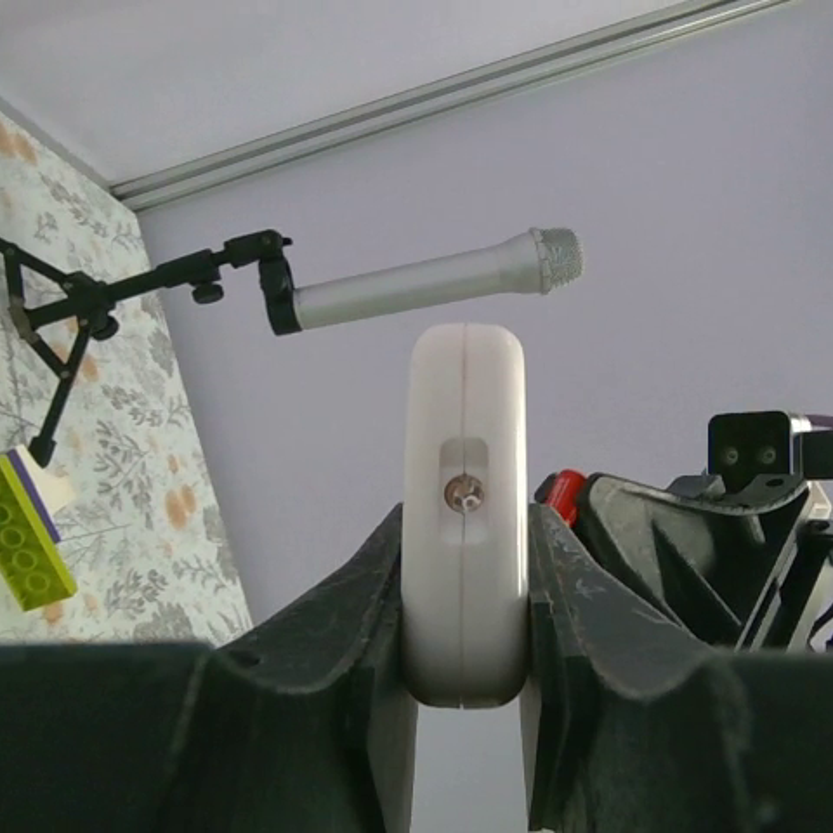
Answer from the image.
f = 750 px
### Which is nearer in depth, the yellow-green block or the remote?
the remote

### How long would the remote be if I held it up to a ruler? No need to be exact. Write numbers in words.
five centimetres

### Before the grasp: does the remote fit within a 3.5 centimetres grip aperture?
yep

